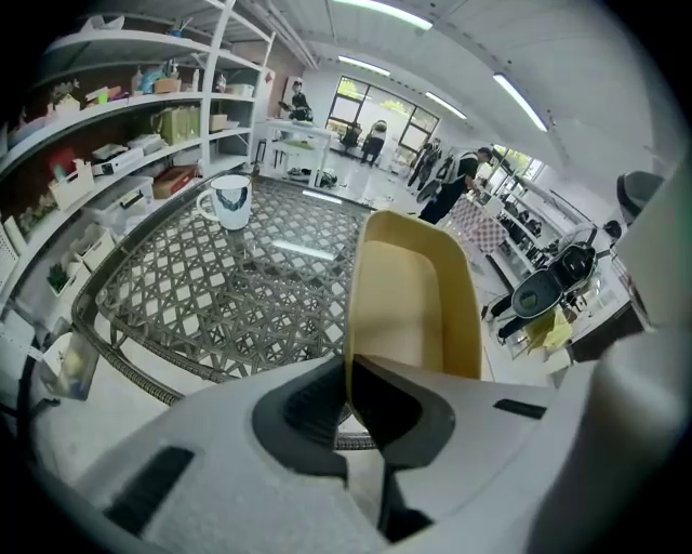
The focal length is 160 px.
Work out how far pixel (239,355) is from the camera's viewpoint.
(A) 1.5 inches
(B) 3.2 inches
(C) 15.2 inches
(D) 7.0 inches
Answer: D
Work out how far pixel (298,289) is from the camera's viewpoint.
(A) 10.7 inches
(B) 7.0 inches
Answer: A
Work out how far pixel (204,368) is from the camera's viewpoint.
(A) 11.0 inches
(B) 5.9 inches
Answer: B
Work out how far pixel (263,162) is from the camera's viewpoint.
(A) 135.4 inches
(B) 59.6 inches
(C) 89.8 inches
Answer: C
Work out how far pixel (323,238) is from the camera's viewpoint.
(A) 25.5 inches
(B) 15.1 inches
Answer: B
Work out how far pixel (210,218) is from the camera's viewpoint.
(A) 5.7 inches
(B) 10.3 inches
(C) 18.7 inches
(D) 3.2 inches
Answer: B
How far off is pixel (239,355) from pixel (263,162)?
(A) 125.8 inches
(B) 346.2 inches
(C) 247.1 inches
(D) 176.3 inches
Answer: A
